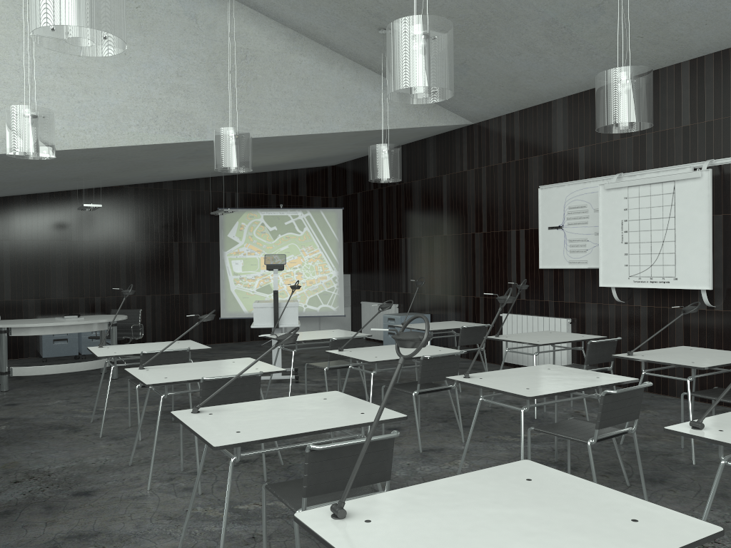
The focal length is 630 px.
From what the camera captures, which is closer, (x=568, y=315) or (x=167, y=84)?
(x=167, y=84)

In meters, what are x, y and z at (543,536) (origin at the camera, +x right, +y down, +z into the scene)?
(0.45, 0.67, 1.61)

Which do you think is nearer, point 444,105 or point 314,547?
point 314,547

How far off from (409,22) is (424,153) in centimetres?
643

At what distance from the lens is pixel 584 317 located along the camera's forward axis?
7.11 meters

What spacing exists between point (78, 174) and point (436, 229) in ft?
16.1

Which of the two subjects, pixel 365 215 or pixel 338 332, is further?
pixel 365 215

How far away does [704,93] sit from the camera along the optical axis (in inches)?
233

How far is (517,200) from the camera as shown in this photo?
7.96 meters

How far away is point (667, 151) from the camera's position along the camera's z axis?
6.23 m

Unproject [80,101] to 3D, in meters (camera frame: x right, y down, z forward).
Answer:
(-2.75, -1.67, 6.11)

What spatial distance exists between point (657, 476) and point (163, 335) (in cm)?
830

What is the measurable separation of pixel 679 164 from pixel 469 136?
3.20m

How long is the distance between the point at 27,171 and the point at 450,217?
5.41m

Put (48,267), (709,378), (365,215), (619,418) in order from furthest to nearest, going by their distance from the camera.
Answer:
(365,215) > (48,267) > (709,378) > (619,418)

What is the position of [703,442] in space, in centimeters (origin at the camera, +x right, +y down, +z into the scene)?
(249, 125, 467)

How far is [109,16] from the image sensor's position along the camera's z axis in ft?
8.09

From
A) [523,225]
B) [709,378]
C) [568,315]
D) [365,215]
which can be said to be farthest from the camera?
[365,215]

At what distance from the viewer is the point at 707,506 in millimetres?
2565

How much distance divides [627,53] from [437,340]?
4.77 metres

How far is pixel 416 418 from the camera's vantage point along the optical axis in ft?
14.9

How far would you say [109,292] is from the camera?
10006mm

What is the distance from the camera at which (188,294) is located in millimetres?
10647
